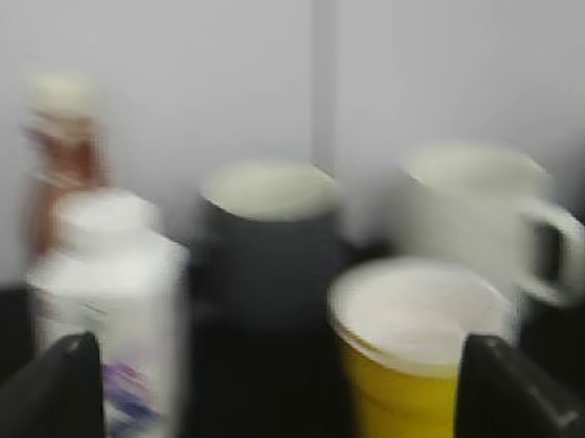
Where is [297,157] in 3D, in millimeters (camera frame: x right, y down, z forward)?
(4, -42, 526)

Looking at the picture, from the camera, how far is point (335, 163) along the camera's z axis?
535 millimetres

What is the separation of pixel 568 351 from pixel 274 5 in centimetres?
26.1

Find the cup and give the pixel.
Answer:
[414, 375]

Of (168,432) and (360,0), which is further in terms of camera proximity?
(360,0)

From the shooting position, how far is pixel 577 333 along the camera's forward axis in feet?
1.35

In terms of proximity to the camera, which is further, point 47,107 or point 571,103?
point 571,103

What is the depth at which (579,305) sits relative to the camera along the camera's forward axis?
0.43 metres

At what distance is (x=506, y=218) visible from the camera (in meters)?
0.43

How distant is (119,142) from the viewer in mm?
486

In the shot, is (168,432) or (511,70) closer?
(168,432)

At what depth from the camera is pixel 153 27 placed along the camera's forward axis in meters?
0.46

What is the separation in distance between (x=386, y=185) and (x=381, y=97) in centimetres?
6.6

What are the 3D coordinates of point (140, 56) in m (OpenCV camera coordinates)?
(-0.094, -0.101, 0.466)

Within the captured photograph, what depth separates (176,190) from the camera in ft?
1.68

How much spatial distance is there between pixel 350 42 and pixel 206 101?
4.02 inches

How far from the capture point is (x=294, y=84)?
19.76 inches

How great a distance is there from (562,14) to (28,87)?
1.157ft
